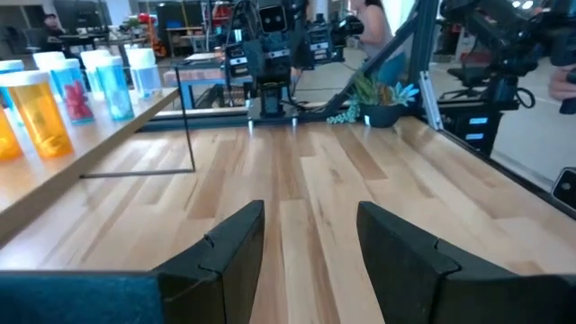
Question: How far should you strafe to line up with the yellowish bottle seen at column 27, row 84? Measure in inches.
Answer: 7.6 inches left

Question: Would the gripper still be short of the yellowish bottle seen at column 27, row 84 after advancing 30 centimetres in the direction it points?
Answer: no

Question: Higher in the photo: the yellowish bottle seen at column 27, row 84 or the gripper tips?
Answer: the yellowish bottle seen at column 27, row 84

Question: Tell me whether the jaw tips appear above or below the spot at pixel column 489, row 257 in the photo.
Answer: above

